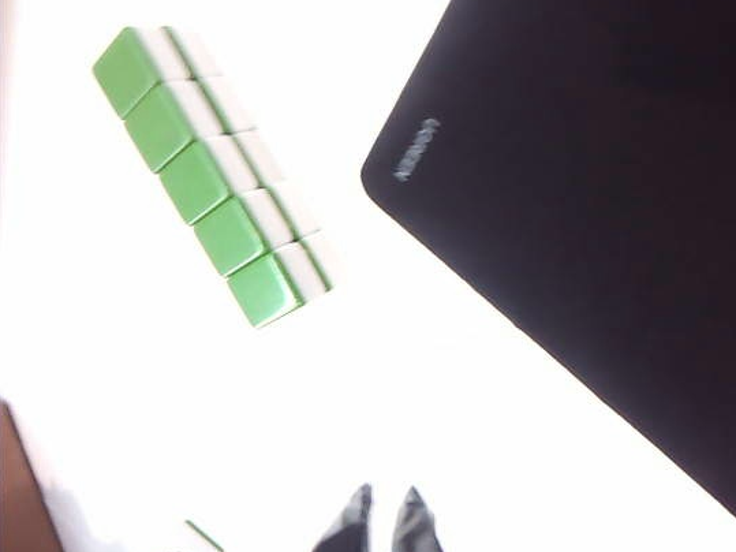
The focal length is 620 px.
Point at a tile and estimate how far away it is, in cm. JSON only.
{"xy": [208, 172], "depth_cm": 31.4}
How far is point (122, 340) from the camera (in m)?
0.48
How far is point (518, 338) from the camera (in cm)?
31.4
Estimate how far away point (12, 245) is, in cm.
50.7
